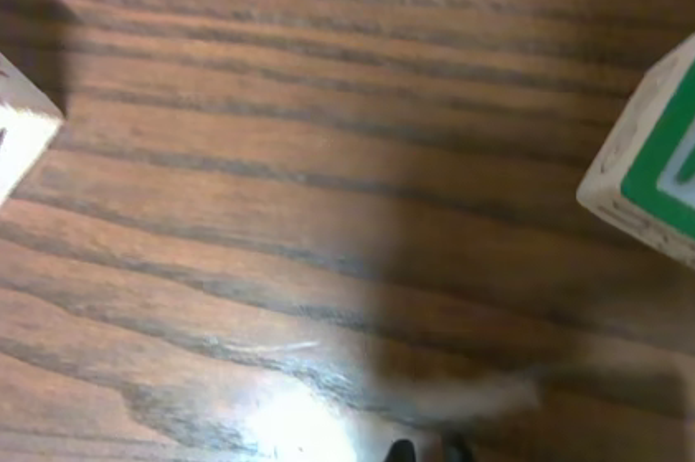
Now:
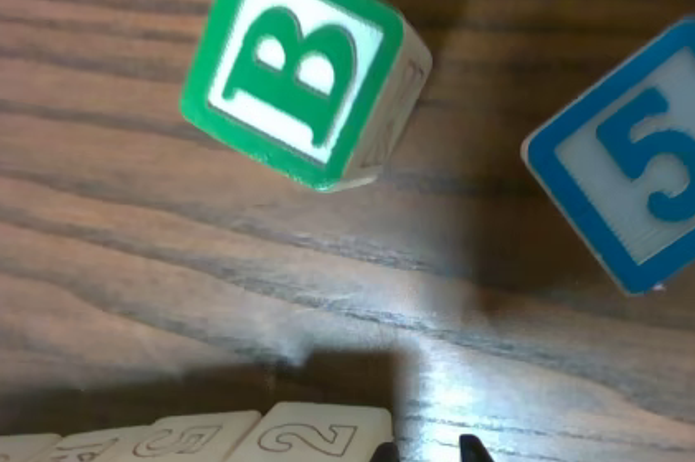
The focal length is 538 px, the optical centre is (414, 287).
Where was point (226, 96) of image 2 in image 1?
[681, 180]
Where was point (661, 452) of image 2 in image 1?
out of view
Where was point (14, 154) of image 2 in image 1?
[264, 224]
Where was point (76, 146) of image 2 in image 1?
[346, 218]
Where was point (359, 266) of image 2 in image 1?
[671, 359]
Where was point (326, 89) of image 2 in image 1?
out of view
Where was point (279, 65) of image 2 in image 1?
out of view
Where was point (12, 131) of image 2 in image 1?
[267, 198]
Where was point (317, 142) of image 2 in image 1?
out of view
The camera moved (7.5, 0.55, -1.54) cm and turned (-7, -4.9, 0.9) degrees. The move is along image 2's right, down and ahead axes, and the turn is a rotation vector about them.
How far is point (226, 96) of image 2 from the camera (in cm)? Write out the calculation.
Same point in image 1: (681, 180)
Lens distortion: small
Corrected for the turn = (681, 180) rotated by (7, 4.9, -0.9) degrees = (749, 97)
Shift in x = 749 − 226 = 523 px
Pixels from centre = 749 − 414 = 335 px
Depth = (focal length × move right − pixels from centre × move ahead) / shift = (538 × 7.5 − 335 × (-1.54)) / 523 = (4035 − (-515.9)) / 523 = 4550.9 / 523 = 8.7 cm
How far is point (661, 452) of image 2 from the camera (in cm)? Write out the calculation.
Same point in image 1: out of view, so can't triangulate
Depth by eye ≈ 12.1 cm
